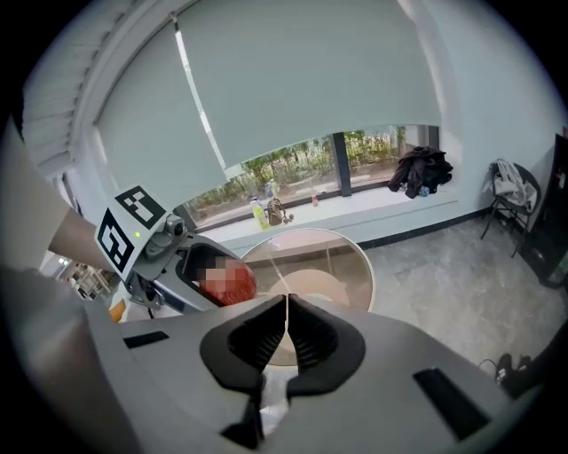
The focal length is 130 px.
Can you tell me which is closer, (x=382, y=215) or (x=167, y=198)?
(x=382, y=215)

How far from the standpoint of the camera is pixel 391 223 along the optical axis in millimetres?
872

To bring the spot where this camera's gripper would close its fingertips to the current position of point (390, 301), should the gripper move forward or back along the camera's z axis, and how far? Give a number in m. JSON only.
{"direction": "forward", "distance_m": 0.539}

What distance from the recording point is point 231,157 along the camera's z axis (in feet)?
2.992

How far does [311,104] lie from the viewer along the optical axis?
2.215 feet

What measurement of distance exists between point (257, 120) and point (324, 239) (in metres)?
0.887

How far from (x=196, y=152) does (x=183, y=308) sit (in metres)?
1.217

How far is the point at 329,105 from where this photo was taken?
2.192 feet

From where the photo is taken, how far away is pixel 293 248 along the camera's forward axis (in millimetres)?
725

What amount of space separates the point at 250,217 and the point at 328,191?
770mm

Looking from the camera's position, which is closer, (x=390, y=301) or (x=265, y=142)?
(x=390, y=301)

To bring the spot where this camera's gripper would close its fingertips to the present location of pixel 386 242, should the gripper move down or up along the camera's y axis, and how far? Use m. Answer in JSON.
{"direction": "down", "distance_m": 0.070}

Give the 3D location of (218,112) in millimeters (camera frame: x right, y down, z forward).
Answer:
(-474, -828, 721)

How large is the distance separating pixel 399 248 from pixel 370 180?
25.48 inches

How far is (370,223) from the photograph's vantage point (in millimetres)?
894

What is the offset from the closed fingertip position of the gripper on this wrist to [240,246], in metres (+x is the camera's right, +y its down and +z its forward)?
(-0.370, 0.100, 0.997)

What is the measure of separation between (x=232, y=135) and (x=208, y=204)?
0.826 m

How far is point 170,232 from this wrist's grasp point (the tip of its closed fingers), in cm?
14.9

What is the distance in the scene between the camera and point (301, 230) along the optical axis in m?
0.748

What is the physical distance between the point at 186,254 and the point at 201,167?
111.4 centimetres

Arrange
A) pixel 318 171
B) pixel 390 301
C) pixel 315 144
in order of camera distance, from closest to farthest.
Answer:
pixel 390 301, pixel 315 144, pixel 318 171

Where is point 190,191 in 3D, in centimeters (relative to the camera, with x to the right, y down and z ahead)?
(-89.5, -34.2, 109.1)

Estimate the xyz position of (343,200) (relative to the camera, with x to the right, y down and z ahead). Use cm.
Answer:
(47.2, -22.0, 101.9)

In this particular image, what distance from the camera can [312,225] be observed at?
93.8 centimetres

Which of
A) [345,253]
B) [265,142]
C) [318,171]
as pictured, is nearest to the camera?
[345,253]

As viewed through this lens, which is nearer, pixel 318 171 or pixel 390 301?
pixel 390 301

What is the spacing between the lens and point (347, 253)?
1.806 ft
